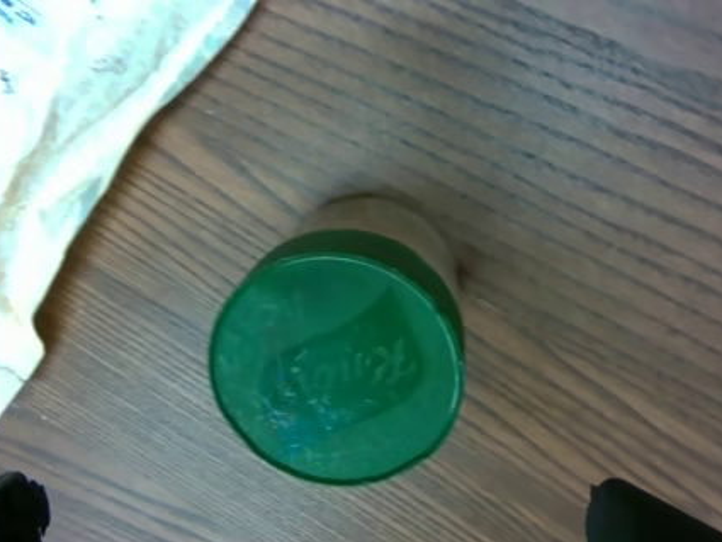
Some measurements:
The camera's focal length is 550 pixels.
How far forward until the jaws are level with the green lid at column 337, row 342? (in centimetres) 4.8
